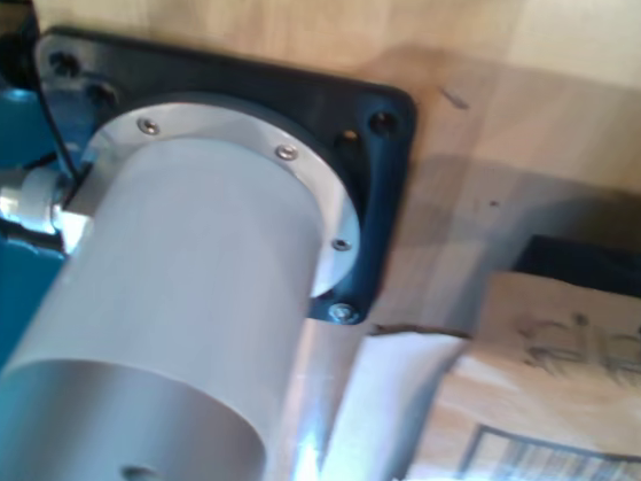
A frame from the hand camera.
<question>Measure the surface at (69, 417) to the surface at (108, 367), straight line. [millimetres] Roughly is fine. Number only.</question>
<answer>18</answer>
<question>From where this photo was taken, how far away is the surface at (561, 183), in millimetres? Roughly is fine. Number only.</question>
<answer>281</answer>
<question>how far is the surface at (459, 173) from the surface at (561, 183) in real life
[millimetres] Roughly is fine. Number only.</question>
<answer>40</answer>
